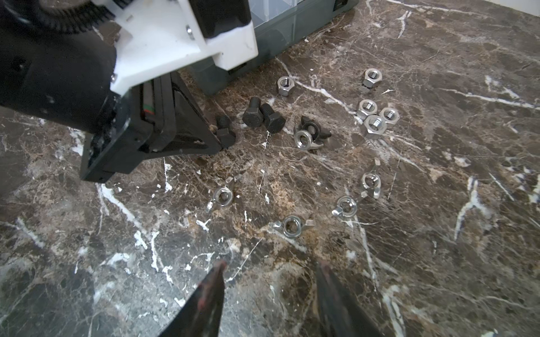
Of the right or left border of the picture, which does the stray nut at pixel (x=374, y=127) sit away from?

left

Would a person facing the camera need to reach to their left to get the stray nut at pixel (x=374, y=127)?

yes

